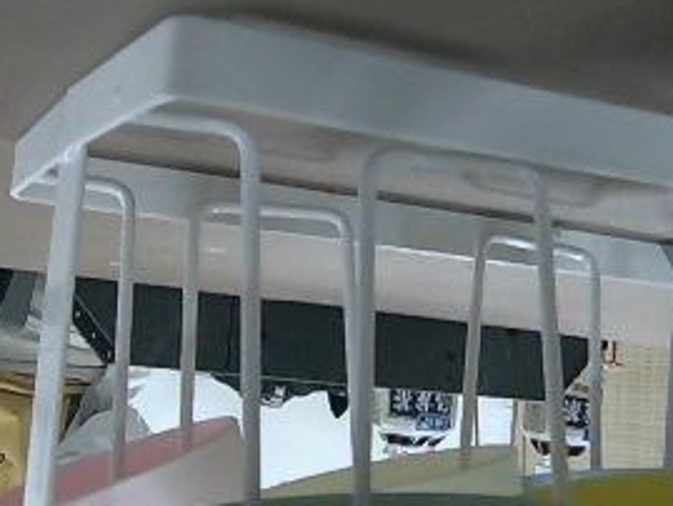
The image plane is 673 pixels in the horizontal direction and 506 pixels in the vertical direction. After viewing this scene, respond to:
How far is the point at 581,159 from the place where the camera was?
0.712ft

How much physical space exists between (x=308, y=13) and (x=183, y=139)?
0.10 m

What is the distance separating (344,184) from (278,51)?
137mm

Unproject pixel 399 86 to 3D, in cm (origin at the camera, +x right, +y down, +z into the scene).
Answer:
(1.1, -2.9, 19.9)

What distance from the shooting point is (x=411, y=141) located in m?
0.20

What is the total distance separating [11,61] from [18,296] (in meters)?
0.47

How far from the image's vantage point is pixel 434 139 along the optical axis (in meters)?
0.20

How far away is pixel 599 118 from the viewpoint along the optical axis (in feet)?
0.72

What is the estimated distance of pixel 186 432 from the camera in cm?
28.7

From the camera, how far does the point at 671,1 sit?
168mm

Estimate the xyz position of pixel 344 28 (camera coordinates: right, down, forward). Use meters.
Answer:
(0.001, -0.037, 0.191)

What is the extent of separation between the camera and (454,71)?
8.19 inches

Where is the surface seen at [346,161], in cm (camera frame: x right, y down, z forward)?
(0.2, -2.3, 29.3)

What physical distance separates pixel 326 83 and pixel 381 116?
0.038 feet

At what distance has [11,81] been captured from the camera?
237 millimetres

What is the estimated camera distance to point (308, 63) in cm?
19.2
